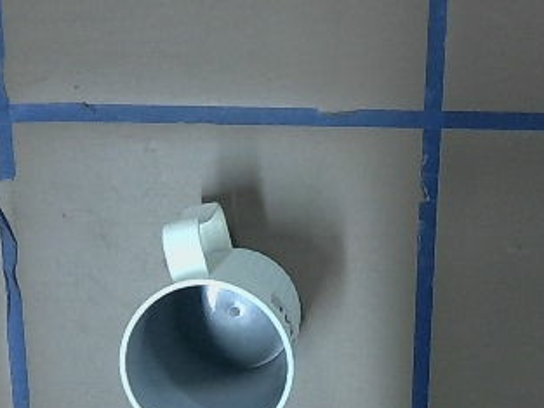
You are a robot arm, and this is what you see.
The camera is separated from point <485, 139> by 17.3 in.
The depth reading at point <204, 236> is 16.5 in.
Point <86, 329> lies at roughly 18.9 in from the camera.
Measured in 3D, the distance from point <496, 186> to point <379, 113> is 3.0 in.
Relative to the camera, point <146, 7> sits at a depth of 17.5 in.
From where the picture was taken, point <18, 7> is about 17.8 in away.
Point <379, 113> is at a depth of 17.4 in.
